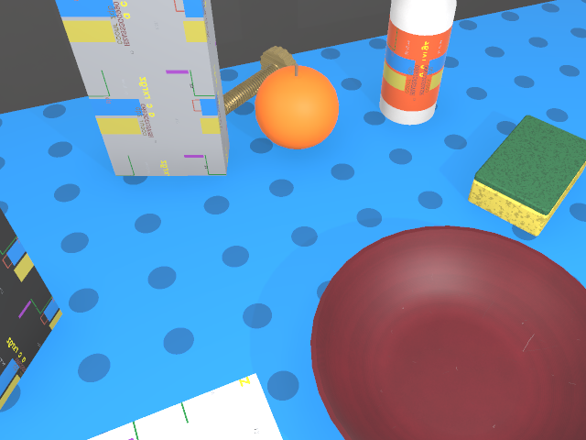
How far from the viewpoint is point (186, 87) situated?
0.416 meters

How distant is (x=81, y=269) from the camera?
0.424m

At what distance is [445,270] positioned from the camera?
0.396 metres

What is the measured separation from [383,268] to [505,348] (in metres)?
0.093

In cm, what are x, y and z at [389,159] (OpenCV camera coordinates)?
(8.1, -5.0, 49.1)

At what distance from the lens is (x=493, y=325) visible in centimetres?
38.2

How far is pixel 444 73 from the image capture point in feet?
1.863

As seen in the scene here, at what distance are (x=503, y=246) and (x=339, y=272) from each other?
112 mm

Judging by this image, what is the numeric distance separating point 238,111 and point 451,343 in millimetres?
281

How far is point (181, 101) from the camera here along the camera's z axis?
1.394ft

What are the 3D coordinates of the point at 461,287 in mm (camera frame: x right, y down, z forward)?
(114, 45, 394)

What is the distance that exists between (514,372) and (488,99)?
0.911 ft

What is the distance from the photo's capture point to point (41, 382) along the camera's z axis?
369 millimetres

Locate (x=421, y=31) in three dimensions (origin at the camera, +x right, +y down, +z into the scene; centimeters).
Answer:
(9.9, -14.4, 45.0)

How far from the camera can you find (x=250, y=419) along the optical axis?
350mm

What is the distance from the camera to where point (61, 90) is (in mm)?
796

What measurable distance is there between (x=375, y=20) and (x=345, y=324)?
633 mm
